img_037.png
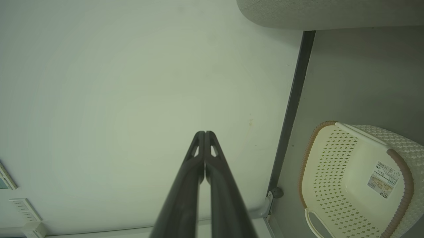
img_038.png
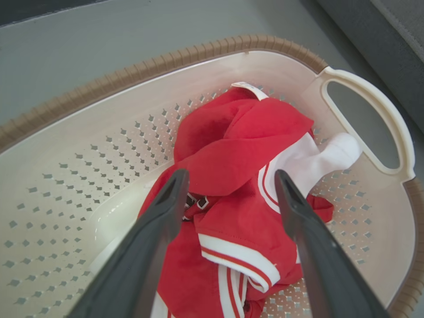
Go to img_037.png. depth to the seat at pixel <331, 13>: 24.5 cm
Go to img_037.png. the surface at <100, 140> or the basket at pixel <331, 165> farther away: the surface at <100, 140>
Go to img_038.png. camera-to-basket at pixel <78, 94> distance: 14.8 cm
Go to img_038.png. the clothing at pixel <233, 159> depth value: 16.0 cm
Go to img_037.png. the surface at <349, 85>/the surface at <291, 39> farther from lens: the surface at <291, 39>
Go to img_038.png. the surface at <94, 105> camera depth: 16.1 cm
